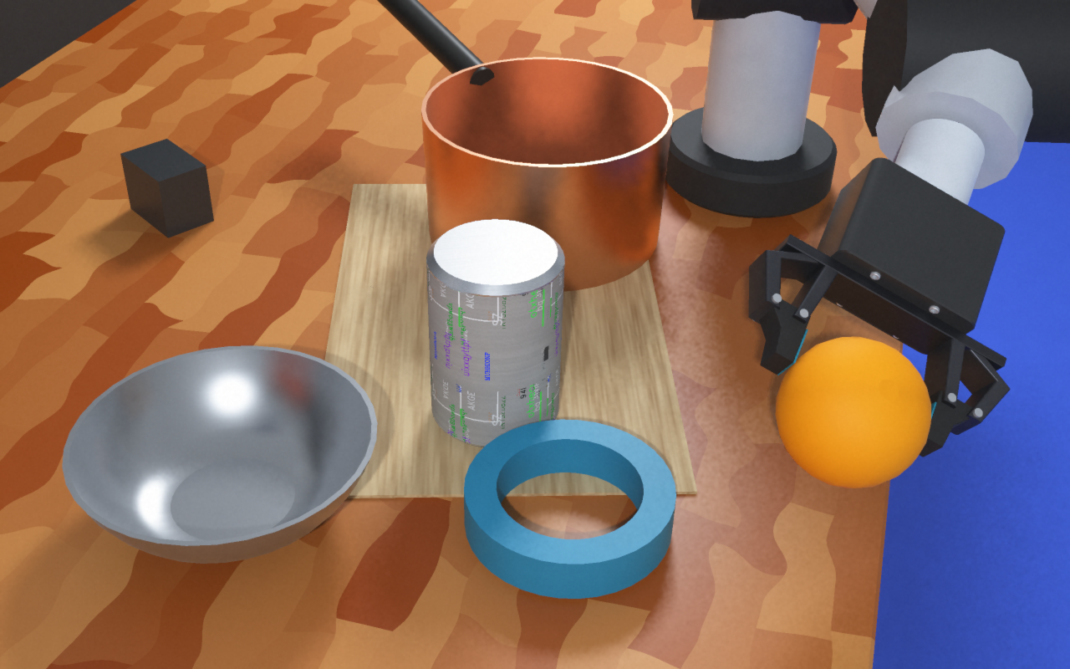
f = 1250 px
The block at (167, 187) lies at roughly 86.8 centimeters from the camera.
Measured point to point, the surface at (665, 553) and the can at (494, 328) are 14.5 centimeters apart.
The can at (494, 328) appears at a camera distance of 65.3 centimeters.
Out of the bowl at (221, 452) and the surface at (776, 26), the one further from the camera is the surface at (776, 26).
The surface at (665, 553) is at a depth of 64.1 centimeters.
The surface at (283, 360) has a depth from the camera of 69.8 centimeters.
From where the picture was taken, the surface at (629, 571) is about 61.6 centimeters away.
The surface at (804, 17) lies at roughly 86.4 centimeters from the camera.
